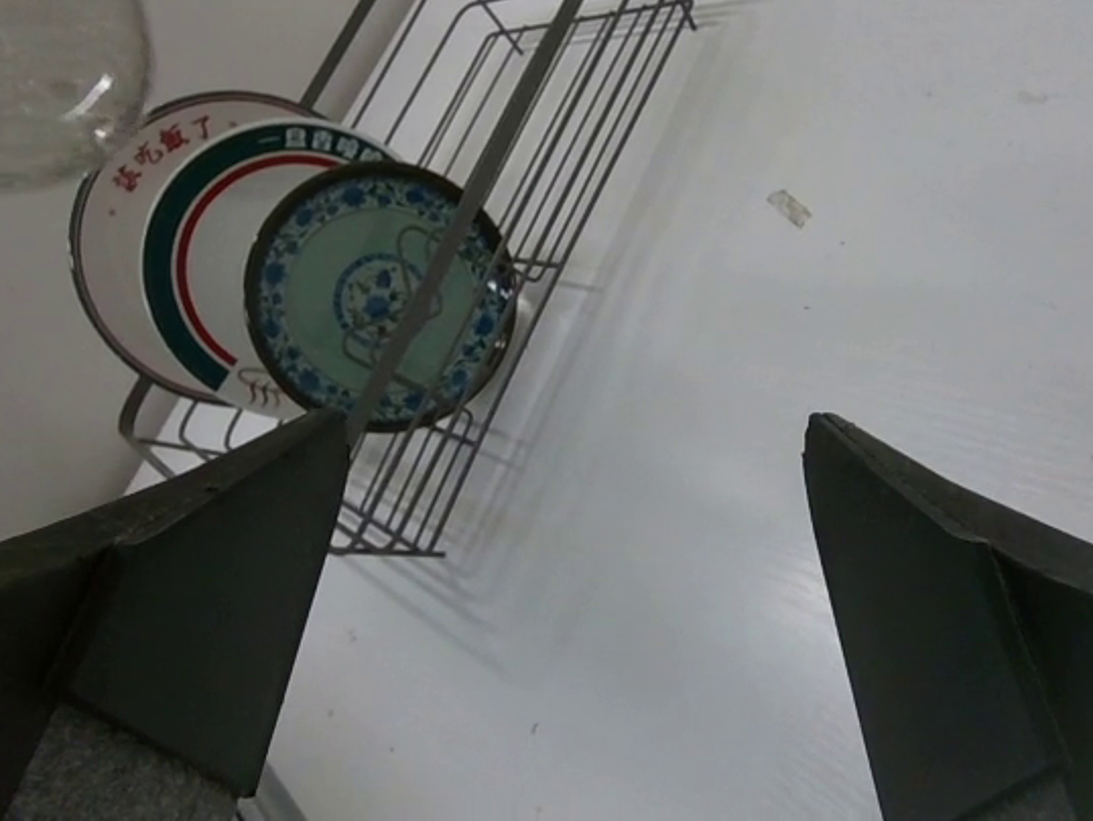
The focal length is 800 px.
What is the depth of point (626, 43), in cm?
54.9
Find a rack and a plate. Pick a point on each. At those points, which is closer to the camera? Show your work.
Rack: at (470, 104), depth ≈ 64.6 cm
Plate: at (208, 216), depth ≈ 46.0 cm
Compare the depths: 46.0 < 64.6
Closer: plate
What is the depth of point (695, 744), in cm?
30.8
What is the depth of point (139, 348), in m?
0.474
